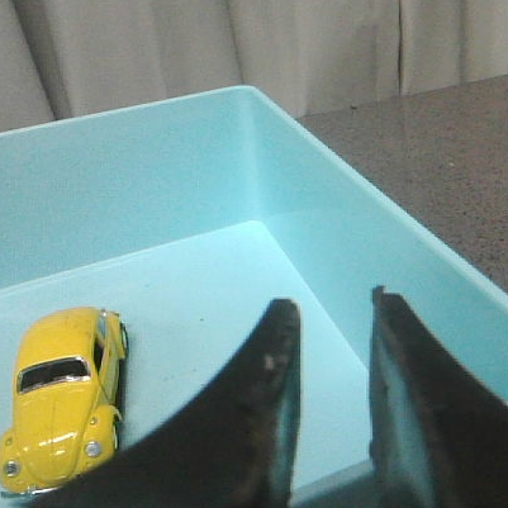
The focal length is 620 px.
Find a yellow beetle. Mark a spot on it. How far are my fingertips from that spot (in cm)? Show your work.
Where the fingertips would meet: at (330, 371), depth: about 11.6 cm
Yellow beetle: at (62, 433), depth: about 25.6 cm
Ahead = object depth - fingertip depth = 25.6 - 11.6 = 14.0 cm
Right of the fingertips: about -10.9 cm
Down from the fingertips: about 6.4 cm
Total distance = sqrt(ahead^2 + right^2 + down^2) = sqrt(14.0^2 + (-10.9)^2 + 6.4^2) = 18.9 cm
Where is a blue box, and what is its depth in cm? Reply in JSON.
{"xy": [175, 213], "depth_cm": 41.7}
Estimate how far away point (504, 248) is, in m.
0.408
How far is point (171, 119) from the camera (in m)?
0.392
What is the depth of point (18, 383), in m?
0.271
